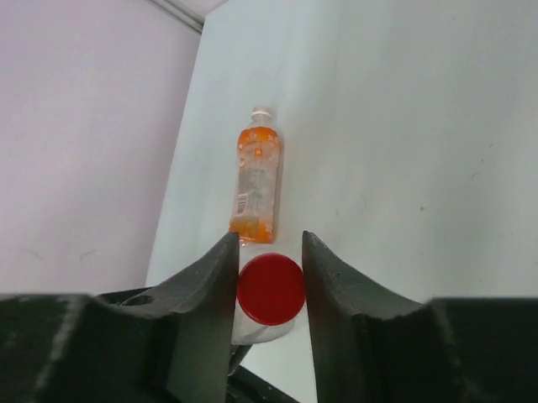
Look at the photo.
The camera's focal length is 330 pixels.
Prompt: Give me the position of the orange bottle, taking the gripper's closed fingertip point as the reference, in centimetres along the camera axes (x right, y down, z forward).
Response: (-1.9, -10.3, 32.2)

